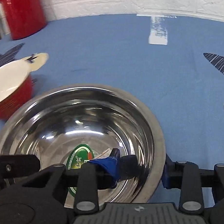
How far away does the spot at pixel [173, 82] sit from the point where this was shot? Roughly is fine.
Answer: That's 26 cm.
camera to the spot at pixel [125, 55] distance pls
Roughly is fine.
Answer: Depth: 33 cm.
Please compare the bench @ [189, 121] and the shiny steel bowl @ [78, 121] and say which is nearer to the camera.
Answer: The shiny steel bowl is nearer the lens.
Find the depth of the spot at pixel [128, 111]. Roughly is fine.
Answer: Roughly 15 cm.
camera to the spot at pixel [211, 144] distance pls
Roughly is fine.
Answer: 18 cm.
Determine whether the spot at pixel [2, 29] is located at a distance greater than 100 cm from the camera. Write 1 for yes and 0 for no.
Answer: 0
